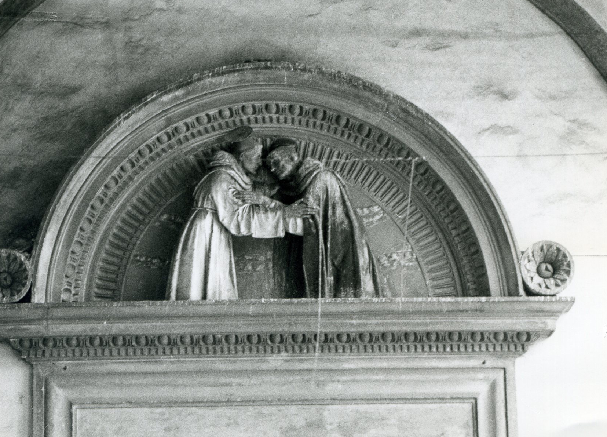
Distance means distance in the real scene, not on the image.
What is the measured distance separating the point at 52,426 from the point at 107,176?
110 cm

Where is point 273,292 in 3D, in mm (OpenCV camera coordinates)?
(-133, 333, 5931)

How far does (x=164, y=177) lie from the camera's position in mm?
5985

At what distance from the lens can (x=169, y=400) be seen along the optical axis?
18.8ft

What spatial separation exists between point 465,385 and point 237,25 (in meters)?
1.95

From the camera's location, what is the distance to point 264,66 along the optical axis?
233 inches

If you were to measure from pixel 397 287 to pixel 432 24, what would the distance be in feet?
4.16

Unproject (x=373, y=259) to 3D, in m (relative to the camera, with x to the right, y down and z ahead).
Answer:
(0.31, 0.18, 5.89)

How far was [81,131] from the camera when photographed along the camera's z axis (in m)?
6.03

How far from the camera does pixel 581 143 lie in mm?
6161

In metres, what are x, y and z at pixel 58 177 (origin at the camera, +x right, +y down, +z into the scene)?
(-1.10, -0.18, 5.98)

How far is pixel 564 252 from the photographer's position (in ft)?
19.0

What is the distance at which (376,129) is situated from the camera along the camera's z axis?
5.98 m

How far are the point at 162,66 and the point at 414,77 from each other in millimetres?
1168

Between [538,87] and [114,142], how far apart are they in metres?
1.99

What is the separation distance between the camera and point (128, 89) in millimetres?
6073

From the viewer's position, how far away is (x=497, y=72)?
620 centimetres

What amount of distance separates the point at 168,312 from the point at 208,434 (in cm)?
56
